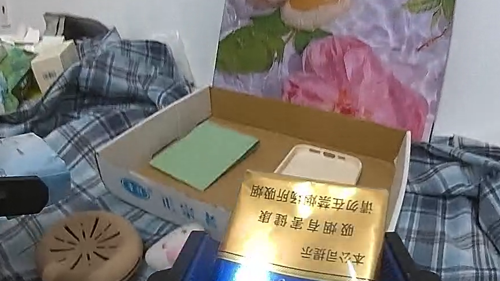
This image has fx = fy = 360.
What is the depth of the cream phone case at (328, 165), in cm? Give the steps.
True span ≈ 7.5 cm
Edges: (285, 157), (361, 172)
Span in the image = sqrt((361 - 285)^2 + (172 - 157)^2) = 77 px
Depth = focal length * true span / span in the image = 360 * 7.5 / 77 = 35.1 cm
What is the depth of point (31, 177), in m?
0.135
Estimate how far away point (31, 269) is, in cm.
18.8
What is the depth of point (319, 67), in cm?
41.3
